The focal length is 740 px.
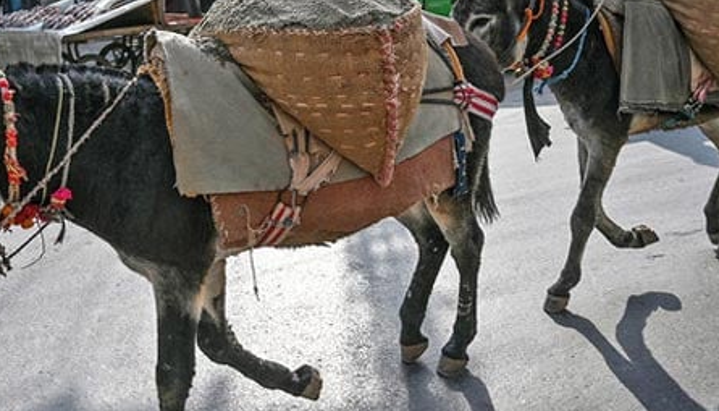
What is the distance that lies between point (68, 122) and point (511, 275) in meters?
2.75

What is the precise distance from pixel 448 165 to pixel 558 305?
1324 millimetres

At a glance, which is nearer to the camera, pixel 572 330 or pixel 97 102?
pixel 97 102

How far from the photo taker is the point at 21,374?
328cm

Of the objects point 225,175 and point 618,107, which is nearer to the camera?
point 225,175

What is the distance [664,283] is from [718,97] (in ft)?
3.35

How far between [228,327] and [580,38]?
7.05ft

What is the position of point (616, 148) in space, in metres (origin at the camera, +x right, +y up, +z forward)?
(1.28, 0.29, 3.78)

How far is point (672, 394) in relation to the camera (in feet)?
10.4

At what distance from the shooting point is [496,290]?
4.08 metres

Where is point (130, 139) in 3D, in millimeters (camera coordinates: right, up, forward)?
(-718, 204, 2281)

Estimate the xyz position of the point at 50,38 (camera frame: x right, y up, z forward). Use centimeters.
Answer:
(-313, 169, 730)

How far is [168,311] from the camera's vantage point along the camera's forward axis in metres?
2.45

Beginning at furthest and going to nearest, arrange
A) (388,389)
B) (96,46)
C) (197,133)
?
(96,46) > (388,389) > (197,133)

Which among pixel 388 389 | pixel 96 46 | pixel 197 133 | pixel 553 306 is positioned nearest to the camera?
pixel 197 133

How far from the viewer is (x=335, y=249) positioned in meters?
4.54

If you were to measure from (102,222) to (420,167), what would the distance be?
1.14 m

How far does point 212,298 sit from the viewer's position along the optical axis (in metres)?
2.85

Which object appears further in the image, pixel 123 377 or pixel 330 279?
pixel 330 279

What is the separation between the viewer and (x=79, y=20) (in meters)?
7.67

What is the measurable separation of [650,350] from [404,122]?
5.88ft

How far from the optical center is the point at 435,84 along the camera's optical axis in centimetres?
280

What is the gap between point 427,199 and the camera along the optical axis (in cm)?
314
